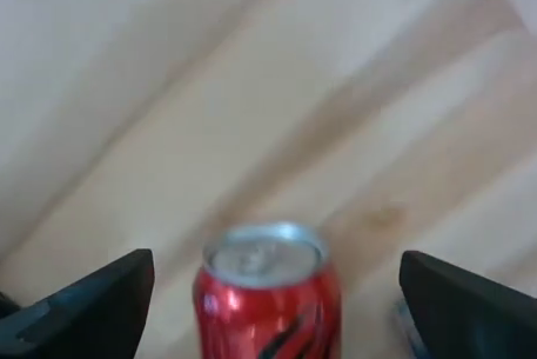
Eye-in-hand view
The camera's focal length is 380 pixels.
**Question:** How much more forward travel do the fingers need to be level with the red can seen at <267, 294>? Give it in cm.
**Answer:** 2.4

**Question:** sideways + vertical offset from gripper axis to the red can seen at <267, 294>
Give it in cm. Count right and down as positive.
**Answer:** (-0.1, 2.5)

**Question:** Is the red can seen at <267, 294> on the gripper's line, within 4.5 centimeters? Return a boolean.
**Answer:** true

